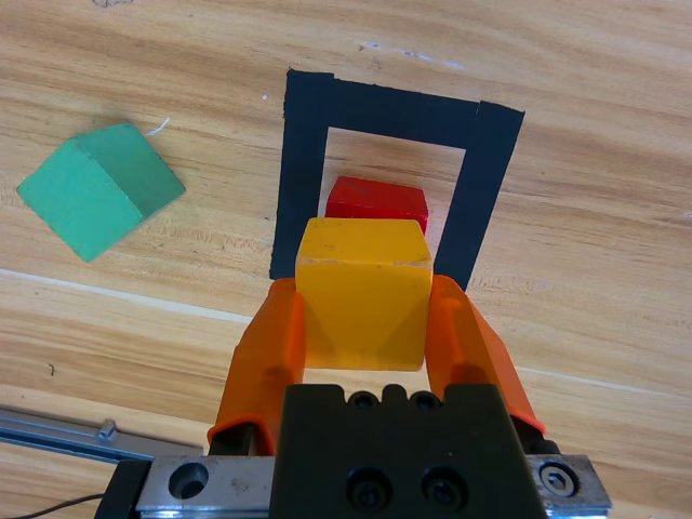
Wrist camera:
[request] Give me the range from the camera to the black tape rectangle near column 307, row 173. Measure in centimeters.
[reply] 20.0 centimeters
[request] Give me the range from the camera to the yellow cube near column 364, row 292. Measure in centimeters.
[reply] 12.8 centimeters
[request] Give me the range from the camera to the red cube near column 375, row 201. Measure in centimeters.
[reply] 17.2 centimeters
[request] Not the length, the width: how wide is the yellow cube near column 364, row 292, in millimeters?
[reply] 40 millimeters
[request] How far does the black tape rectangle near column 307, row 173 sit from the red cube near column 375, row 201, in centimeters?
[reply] 4.4 centimeters
